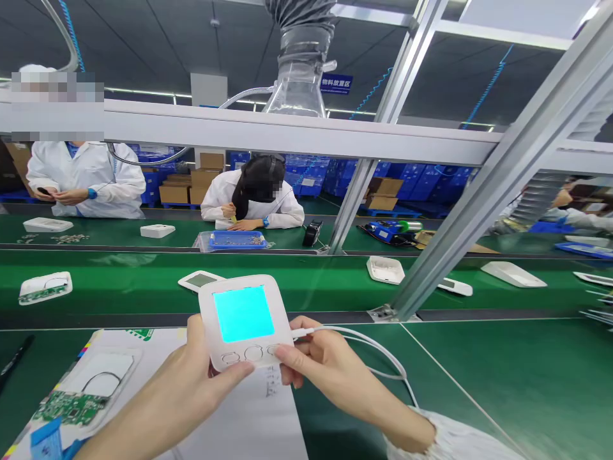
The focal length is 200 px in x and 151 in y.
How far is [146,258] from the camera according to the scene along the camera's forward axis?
3.633 ft

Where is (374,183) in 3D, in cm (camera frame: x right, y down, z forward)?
(141.2, -135.2, 506.9)

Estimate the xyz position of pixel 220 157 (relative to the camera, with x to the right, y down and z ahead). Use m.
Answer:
(-1.579, -1.788, 3.514)

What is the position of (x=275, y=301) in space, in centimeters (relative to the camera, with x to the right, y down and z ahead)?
(-3.7, 10.8, 23.3)

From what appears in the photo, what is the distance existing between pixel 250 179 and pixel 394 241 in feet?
2.472

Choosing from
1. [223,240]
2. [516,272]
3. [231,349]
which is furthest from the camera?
[516,272]

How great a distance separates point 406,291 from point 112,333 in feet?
2.037

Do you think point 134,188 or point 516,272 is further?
point 516,272

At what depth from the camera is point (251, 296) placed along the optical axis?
0.227m

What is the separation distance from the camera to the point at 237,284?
22.5cm

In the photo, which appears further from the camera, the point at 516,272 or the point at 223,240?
the point at 516,272

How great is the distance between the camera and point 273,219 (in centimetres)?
99.5

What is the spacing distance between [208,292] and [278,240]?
89.0 centimetres

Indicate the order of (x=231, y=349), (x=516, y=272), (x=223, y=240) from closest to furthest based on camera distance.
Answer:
(x=231, y=349) → (x=223, y=240) → (x=516, y=272)

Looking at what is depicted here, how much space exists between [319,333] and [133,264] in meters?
1.427

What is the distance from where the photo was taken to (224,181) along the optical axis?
94.5 centimetres

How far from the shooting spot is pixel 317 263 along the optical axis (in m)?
0.909

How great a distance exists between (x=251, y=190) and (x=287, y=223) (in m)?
0.308

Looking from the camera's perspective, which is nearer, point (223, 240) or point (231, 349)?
point (231, 349)

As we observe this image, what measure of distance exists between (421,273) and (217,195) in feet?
2.882

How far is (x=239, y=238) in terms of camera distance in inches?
32.07

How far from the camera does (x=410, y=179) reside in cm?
612.2

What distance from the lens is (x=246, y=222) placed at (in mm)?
933
